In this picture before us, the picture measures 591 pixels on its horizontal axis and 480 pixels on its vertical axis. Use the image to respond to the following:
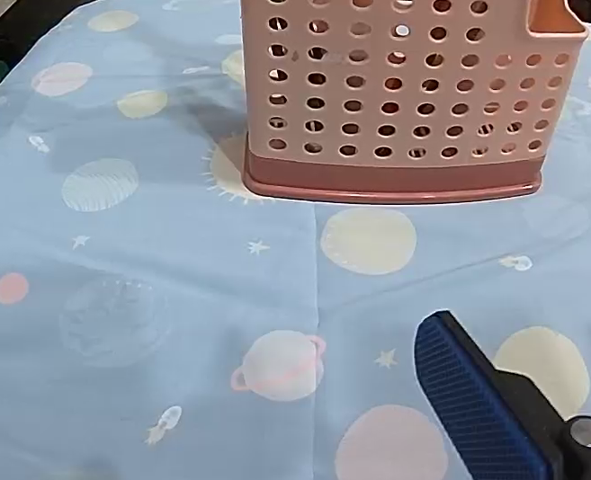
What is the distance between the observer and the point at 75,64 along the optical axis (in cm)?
39.7

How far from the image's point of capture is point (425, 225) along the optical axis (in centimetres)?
29.9

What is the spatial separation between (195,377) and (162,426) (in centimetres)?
2.7

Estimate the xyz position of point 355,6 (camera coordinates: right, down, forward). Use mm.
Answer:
(30, -102, 230)

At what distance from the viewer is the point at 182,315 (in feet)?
0.845

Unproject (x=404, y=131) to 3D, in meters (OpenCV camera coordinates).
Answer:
(0.058, -0.054, 0.281)

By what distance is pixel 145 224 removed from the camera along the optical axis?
293 mm

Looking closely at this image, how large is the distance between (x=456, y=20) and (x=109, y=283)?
0.210 metres

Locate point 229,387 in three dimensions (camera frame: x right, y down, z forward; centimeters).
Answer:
(-2.7, 6.5, 23.4)

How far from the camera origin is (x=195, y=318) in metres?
0.257

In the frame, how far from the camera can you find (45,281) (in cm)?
26.2

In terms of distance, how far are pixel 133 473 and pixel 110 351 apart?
6.1 cm

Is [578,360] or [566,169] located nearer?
[578,360]

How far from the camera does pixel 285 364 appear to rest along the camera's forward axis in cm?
24.4

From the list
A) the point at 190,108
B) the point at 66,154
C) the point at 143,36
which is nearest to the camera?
the point at 66,154

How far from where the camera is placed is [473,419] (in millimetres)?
94

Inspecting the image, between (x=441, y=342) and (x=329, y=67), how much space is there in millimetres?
177

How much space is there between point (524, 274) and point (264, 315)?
0.456 feet

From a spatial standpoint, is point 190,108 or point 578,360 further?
point 190,108

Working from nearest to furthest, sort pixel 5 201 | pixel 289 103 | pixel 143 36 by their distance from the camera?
pixel 289 103
pixel 5 201
pixel 143 36

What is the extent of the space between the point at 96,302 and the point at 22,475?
0.094 m

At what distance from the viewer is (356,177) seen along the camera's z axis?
30.3 cm
